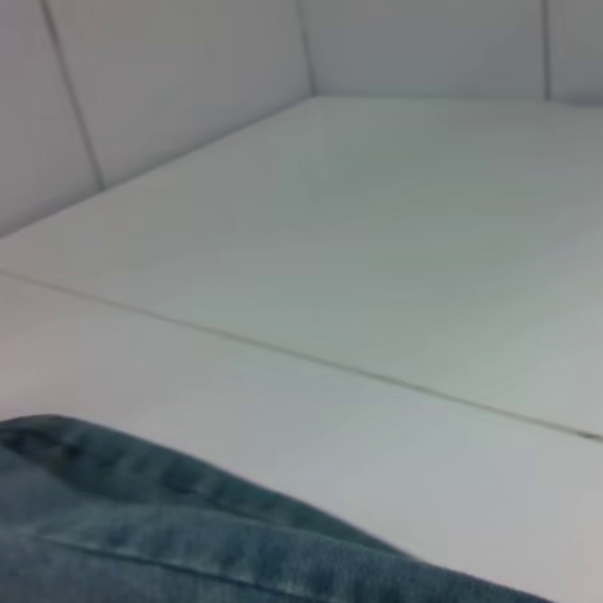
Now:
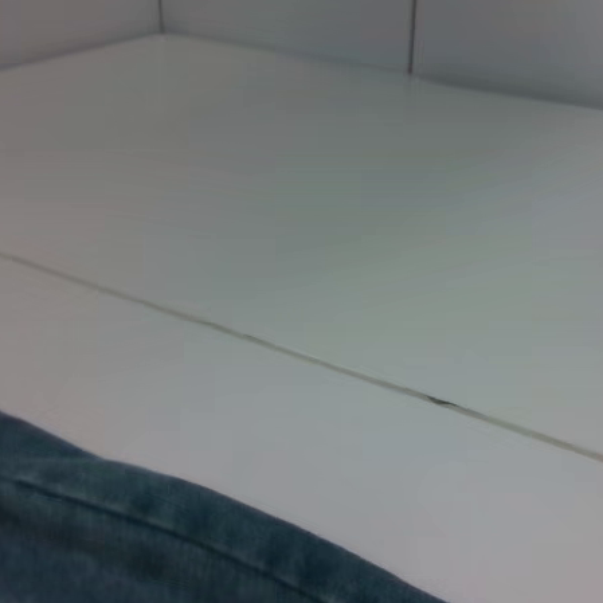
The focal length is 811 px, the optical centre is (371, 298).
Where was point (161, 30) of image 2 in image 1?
[314, 92]
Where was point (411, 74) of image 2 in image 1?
[549, 100]
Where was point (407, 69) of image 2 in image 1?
[545, 95]
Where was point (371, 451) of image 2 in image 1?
[532, 486]
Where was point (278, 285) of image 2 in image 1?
[439, 335]
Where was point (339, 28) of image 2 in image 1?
[475, 67]
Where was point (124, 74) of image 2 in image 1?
[288, 141]
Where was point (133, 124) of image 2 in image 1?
[301, 190]
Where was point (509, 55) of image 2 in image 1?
out of view
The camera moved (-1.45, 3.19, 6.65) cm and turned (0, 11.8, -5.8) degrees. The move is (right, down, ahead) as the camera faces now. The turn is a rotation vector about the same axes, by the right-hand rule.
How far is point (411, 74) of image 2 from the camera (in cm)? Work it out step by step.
Same point in image 1: (549, 100)
Lens distortion: small
Corrected for the turn = (549, 100) rotated by (0, -11.8, 5.8) degrees = (398, 115)
Shift in y = 115 - 74 = 41 px
Pixels from centre = 115 - 298 = -183 px
Depth = (focal length * move down - pixels from centre * move ahead) / shift = (811 * 3.19 - (-183) * 6.65) / 41 = (2587.09 - (-1216.95)) / 41 = 3804.04 / 41 = 92.8 cm
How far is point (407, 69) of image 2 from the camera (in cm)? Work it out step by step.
Same point in image 1: (545, 95)
Lens distortion: small
Corrected for the turn = (545, 95) rotated by (0, -11.8, 5.8) degrees = (395, 110)
Shift in y = 110 - 69 = 41 px
Pixels from centre = 110 - 298 = -188 px
Depth = (focal length * move down - pixels from centre * move ahead) / shift = (811 * 3.19 - (-188) * 6.65) / 41 = (2587.09 - (-1250.2)) / 41 = 3837.29 / 41 = 93.6 cm
